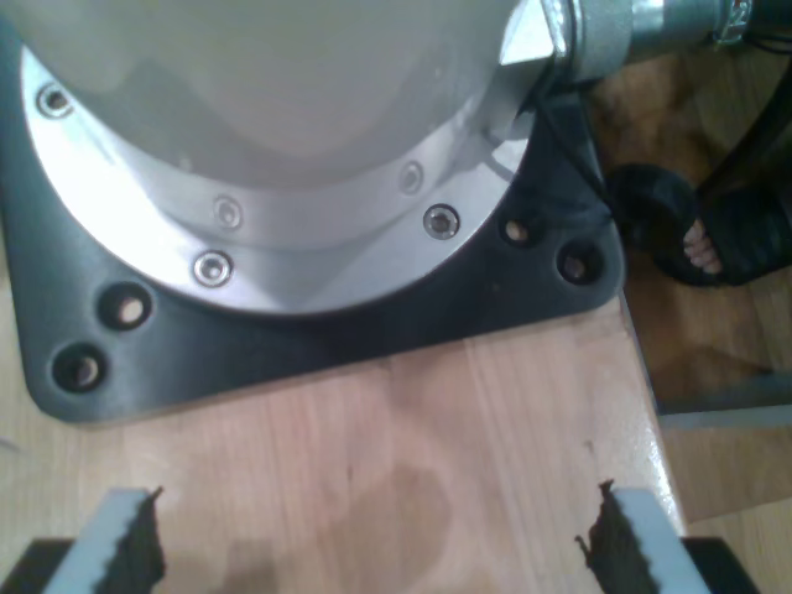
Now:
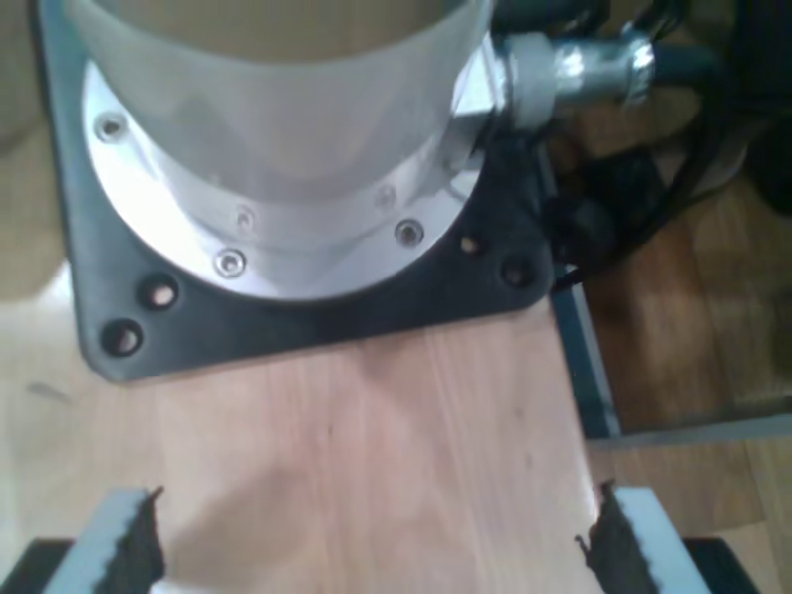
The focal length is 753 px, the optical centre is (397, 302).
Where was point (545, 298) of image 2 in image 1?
[616, 297]
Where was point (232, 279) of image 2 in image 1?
[215, 289]
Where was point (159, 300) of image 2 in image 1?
[125, 317]
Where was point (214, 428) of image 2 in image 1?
[203, 477]
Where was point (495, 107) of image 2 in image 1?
[555, 51]
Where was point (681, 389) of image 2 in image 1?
[716, 360]
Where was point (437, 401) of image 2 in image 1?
[483, 431]
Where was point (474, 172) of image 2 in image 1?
[522, 140]
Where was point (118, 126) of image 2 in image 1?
[64, 99]
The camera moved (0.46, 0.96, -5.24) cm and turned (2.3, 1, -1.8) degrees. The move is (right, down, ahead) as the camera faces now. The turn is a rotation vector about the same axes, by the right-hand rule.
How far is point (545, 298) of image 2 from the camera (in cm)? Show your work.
In image 1: (616, 297)
Lens distortion: small
With the camera's turn undone = (616, 297) rotated by (-2.3, -1, 1.8) degrees = (602, 334)
Parallax in x = 602 - 545 = 57 px
Pixels from centre = 602 - 397 = 205 px
Depth = (focal length · move right - pixels from centre · move ahead) / parallax = (753 · 0.46 - 205 · (-5.24)) / 57 = (346.38 - (-1074.2)) / 57 = 1420.58 / 57 = 24.9 cm
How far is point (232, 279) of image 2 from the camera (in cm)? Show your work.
In image 1: (215, 289)
Lens distortion: small
With the camera's turn undone = (215, 289) rotated by (-2.3, -1, 1.8) degrees = (201, 313)
Parallax in y = 313 - 279 = 34 px
Pixels from centre = 313 - 302 = 11 px
Depth = (focal length · move down - pixels from centre · move ahead) / parallax = (753 · 0.96 - 11 · (-5.24)) / 34 = (722.88 - (-57.64)) / 34 = 780.52 / 34 = 23.0 cm
